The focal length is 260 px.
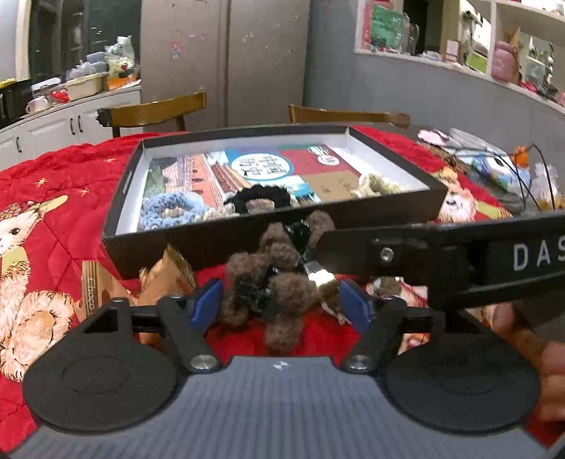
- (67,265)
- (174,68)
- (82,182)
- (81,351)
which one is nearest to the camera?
(81,351)

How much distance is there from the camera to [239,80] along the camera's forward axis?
127.1 centimetres

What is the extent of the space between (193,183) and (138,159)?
87 millimetres

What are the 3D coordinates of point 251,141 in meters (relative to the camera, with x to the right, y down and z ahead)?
(-0.045, -0.119, 0.374)

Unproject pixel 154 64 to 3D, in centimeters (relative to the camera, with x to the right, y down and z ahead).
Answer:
(-63.0, -77.4, 101.4)

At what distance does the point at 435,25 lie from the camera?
5.931 ft

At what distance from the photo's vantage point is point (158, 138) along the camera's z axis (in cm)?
32.5

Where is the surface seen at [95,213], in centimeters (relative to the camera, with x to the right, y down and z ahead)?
(-20.5, -0.9, 23.7)

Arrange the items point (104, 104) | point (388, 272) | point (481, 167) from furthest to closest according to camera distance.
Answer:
point (104, 104)
point (481, 167)
point (388, 272)

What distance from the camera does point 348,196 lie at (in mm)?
284

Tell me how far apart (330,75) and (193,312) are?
5.039 feet

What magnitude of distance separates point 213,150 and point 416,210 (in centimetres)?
27.5

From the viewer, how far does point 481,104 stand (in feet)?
2.166

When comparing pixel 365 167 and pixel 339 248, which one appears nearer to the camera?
pixel 339 248

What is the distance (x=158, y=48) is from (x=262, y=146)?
1.106 m

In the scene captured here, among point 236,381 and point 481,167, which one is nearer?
point 236,381

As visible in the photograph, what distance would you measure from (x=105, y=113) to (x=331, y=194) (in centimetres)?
102.1

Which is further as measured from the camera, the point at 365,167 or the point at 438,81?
the point at 438,81

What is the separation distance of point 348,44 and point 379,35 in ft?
0.721

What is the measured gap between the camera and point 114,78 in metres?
1.324

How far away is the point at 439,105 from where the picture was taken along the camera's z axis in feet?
2.716

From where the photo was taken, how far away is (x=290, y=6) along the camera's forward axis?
44.36 inches

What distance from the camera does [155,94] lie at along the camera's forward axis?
1.105 m
